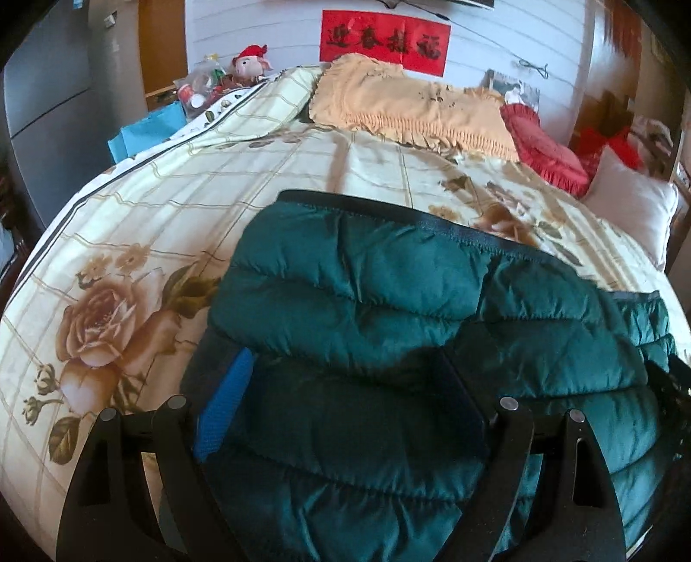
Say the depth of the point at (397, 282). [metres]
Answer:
0.113 metres.
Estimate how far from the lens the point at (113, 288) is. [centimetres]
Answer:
21.6 centimetres.
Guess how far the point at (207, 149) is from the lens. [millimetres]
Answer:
463 millimetres.
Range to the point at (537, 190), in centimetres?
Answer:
43.9 centimetres.
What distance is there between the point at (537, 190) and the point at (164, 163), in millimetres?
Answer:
764 millimetres.
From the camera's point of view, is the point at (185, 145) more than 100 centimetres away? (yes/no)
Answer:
No.
